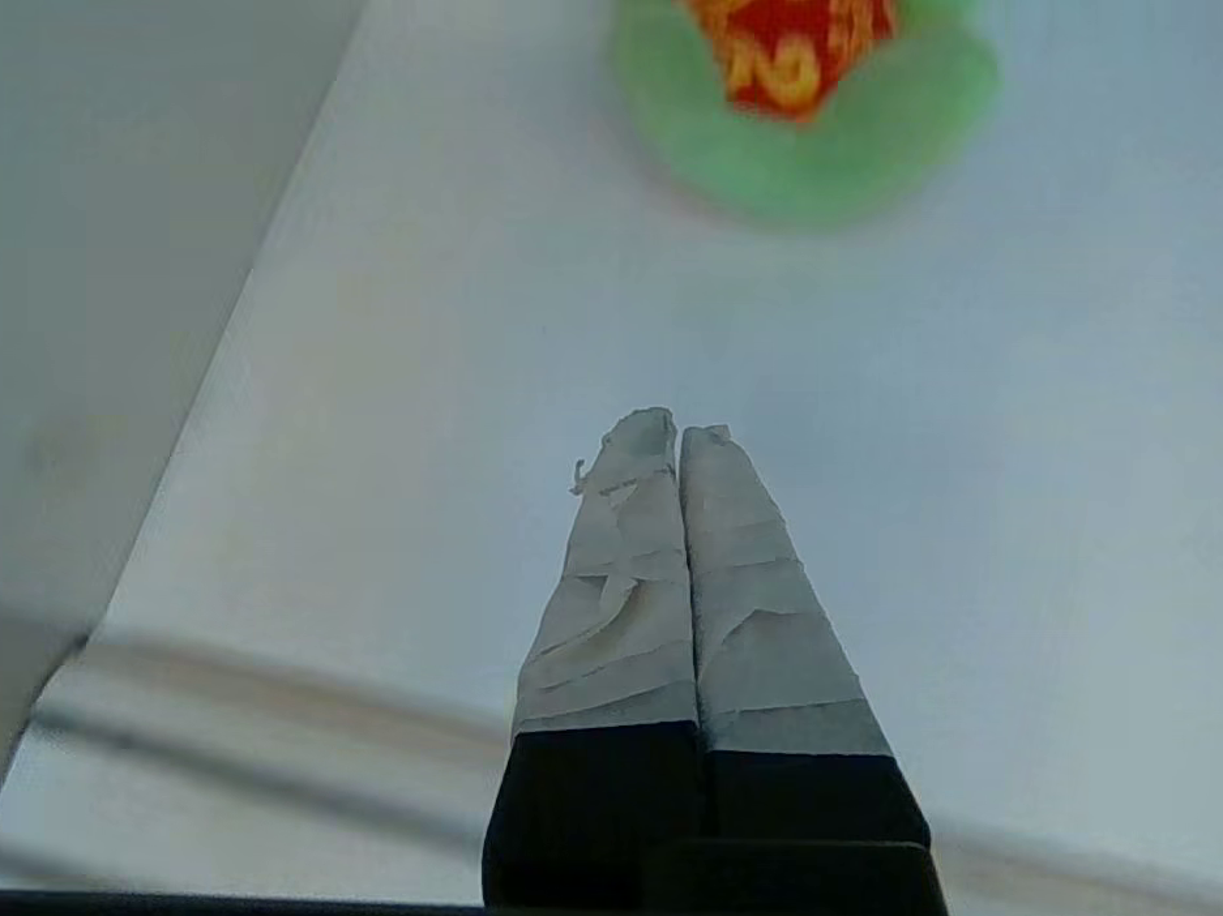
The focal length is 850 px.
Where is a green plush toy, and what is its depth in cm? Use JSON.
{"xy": [802, 141], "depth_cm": 28.5}
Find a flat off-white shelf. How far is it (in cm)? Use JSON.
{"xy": [1056, 454], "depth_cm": 24.4}
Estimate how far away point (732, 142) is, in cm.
28.8
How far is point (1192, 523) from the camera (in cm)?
23.4
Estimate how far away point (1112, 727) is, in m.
0.222
